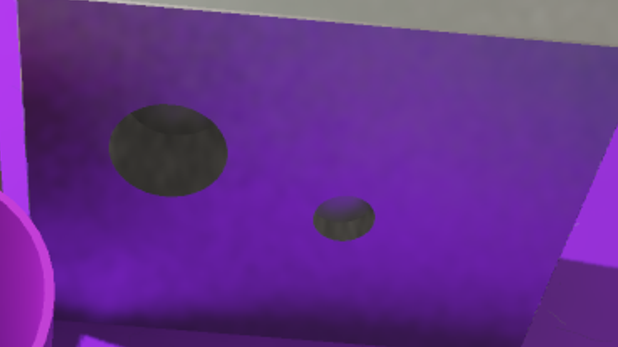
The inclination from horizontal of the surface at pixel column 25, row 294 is 85°.
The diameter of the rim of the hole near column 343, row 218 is 18 mm.
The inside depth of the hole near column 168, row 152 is 28 mm.
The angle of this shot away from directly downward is 50°.
